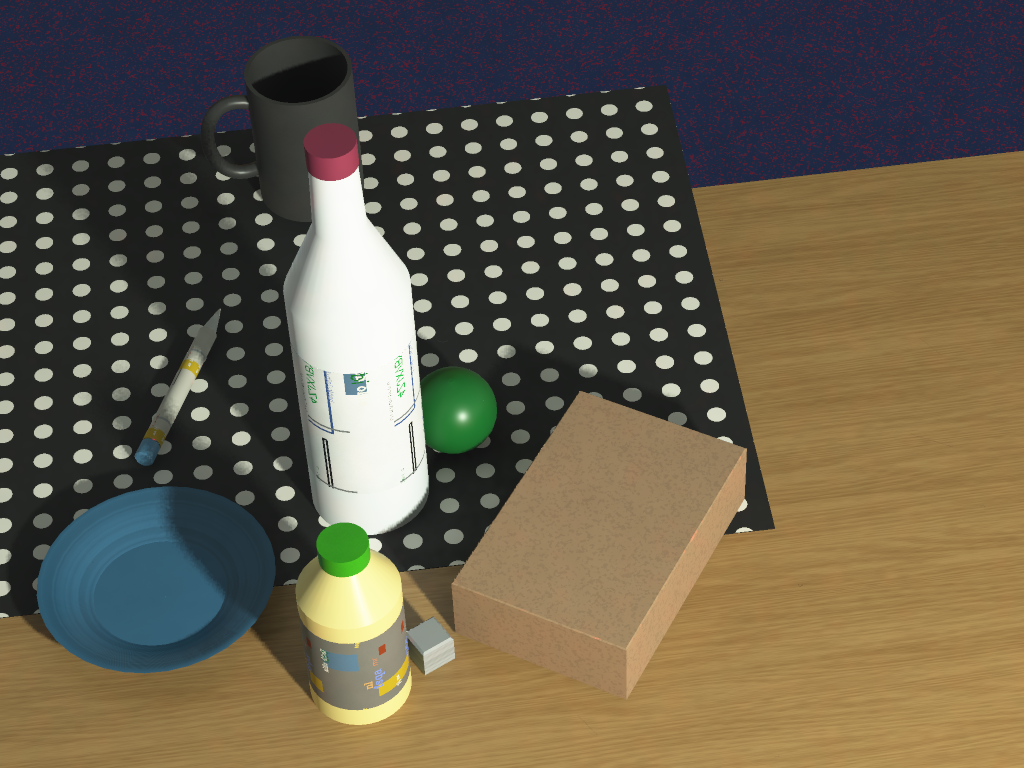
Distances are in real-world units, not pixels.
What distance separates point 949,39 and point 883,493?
1398 millimetres

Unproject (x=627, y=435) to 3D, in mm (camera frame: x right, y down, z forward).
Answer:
(73, 32, 1641)

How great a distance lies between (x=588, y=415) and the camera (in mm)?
1654

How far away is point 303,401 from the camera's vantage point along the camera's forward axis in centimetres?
159.3

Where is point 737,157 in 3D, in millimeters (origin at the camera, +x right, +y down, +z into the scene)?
(246, -247, 2838)

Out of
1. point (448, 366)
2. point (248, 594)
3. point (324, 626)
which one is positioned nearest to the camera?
point (324, 626)

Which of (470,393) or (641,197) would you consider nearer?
(470,393)

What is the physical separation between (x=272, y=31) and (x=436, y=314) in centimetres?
129.5

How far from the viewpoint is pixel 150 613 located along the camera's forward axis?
1616 millimetres

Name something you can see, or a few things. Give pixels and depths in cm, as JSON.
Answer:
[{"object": "block", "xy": [430, 645], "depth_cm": 157.0}, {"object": "mug", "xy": [284, 120], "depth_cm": 179.0}]

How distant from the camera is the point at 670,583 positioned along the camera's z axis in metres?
1.568

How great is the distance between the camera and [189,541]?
1.654 metres

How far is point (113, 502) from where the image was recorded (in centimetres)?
165.9

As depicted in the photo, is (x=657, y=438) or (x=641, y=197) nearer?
(x=657, y=438)

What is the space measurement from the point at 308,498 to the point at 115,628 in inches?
6.11

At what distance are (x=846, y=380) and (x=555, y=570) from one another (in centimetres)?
28.3

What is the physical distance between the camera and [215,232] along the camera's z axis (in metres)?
1.855

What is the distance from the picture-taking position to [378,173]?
189.2cm
